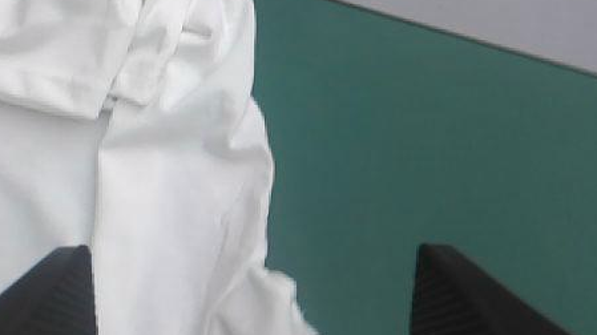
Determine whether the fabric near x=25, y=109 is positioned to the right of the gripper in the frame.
No
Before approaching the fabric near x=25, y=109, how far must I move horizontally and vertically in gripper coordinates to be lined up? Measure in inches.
Left 4.7 inches and down 1.9 inches
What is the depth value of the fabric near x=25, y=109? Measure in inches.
~14.0 inches
